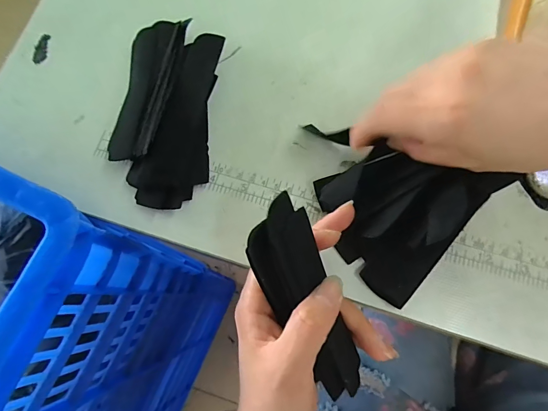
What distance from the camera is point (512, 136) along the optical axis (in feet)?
0.60

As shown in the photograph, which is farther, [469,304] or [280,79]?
[280,79]

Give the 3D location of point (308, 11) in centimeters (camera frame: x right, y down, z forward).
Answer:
(3.0, -16.7, 30.9)

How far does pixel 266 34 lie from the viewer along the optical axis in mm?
306

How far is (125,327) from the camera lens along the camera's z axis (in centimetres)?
40.8

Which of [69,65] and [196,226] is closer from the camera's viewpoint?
[196,226]

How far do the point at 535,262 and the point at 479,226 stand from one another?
0.143ft

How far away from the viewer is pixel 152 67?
0.28 meters

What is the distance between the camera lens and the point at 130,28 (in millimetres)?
313

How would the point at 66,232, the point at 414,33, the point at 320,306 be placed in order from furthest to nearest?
the point at 414,33 → the point at 66,232 → the point at 320,306

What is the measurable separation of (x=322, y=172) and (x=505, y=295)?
0.15m

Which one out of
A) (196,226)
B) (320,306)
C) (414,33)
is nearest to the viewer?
(320,306)

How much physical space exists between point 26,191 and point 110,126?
84 mm

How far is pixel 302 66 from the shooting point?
0.30 m

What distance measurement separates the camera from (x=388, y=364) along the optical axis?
15.14 inches

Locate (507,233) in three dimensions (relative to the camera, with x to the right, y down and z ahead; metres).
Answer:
(0.166, 0.020, 0.256)

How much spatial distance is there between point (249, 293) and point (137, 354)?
317 mm

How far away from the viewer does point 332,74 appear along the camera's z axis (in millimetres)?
295

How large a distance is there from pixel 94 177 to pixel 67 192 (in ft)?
0.07

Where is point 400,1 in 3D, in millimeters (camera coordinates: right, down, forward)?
(109, -176, 310)

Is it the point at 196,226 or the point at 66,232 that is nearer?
the point at 66,232

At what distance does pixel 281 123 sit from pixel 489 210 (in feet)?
0.55

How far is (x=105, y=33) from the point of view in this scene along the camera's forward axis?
313 mm
